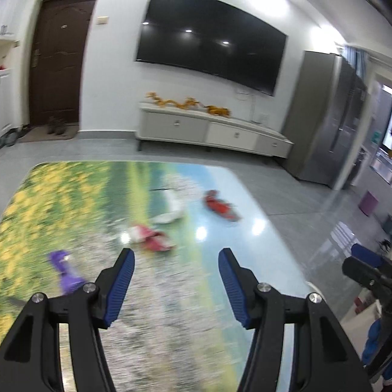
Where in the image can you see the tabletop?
[38, 196]

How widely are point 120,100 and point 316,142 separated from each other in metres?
2.174

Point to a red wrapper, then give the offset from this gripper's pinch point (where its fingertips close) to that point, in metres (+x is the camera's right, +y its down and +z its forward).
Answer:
(219, 207), offset (0.063, -0.018, 0.247)

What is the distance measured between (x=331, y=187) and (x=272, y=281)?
2.986m

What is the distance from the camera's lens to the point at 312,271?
0.938m

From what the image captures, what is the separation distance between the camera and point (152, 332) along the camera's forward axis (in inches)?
6.79

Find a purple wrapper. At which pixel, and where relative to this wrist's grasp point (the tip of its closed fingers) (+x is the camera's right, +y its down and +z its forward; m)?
[65, 268], offset (-0.148, 0.051, 0.047)

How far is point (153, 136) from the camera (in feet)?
5.118

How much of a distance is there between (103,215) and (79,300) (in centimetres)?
27.3

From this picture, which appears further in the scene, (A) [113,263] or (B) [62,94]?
(B) [62,94]

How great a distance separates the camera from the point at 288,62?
164.9 cm

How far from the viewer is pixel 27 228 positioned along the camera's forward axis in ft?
0.728

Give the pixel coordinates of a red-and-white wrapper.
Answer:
(151, 237)

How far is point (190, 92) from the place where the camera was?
1.664m

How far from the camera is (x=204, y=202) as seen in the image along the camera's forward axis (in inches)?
15.97

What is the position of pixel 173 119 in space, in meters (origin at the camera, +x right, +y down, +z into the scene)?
(-0.182, -0.669, 1.522)

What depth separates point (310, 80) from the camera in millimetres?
1625

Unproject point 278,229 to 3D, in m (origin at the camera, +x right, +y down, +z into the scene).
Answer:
(0.583, 0.229, 1.192)

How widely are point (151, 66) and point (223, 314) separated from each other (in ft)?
6.093

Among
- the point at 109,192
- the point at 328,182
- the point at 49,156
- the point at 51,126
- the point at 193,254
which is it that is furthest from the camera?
the point at 328,182

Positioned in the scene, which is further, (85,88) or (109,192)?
(85,88)
